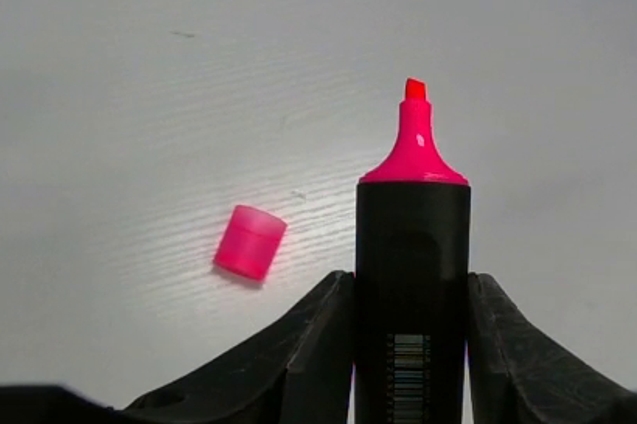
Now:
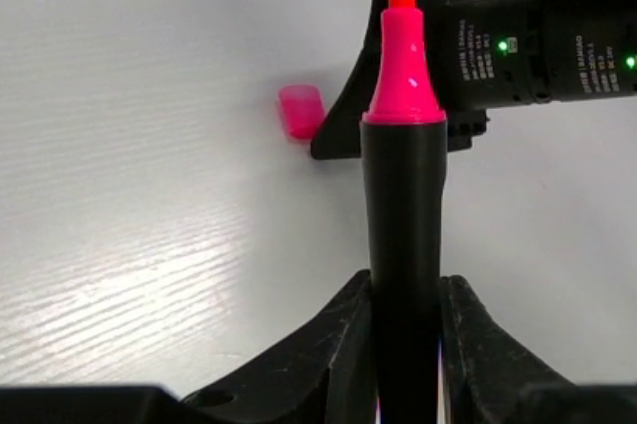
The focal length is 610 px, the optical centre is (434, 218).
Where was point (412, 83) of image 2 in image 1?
moved
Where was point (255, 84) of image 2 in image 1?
[184, 176]
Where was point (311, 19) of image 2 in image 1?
[291, 70]
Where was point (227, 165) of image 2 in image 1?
[115, 298]
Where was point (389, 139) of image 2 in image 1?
moved
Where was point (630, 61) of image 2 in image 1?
moved
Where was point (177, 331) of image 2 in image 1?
out of view
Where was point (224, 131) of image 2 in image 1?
[123, 248]
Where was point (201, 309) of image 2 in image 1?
out of view
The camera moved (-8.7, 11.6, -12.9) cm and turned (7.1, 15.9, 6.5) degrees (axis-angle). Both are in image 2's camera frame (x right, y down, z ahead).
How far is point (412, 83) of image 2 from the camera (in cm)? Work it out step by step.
In image 1: it moved, so can't triangulate
Depth ≈ 11.4 cm
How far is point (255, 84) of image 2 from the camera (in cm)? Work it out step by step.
In image 1: (184, 176)
Lens distortion: small
With the camera's turn undone = (184, 176) rotated by (-7.1, -15.9, -6.5) degrees = (-46, 296)
Disparity in x = -46 − 255 = -301 px
Pixels from centre = -46 − 434 = -480 px
Depth = (focal length × move right − pixels from centre × move ahead) / disparity = (610 × (-8.7) − (-480) × (-12.9)) / (-301) = (-5307 − 6192) / (-301) = -11499 / (-301) = 38.2 cm
